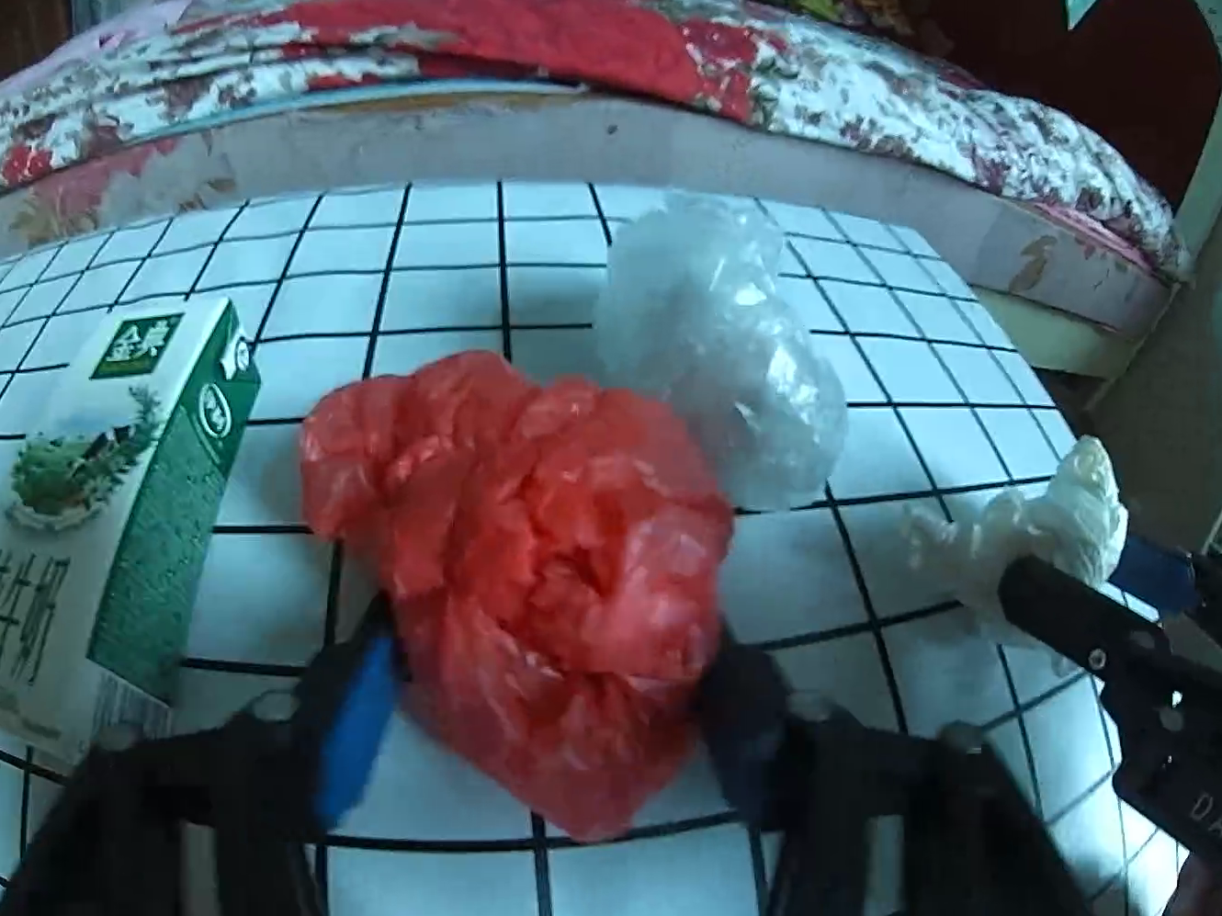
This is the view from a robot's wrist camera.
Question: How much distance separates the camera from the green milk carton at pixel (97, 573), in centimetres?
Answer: about 8.5 centimetres

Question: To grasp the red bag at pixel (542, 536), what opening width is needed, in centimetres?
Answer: about 6.5 centimetres

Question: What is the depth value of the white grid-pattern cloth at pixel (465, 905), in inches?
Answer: about 3.3 inches

